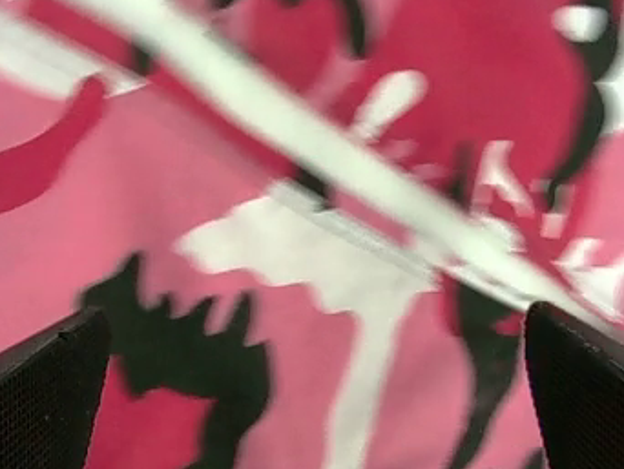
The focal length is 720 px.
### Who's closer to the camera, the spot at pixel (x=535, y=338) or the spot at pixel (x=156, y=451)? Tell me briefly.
I'd say the spot at pixel (x=535, y=338).

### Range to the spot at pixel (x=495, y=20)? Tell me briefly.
0.377 m.

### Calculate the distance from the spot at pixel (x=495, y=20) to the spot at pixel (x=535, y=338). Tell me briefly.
The distance is about 0.276 m.

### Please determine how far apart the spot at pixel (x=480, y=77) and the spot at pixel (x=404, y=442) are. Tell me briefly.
About 0.191 m, straight-line.

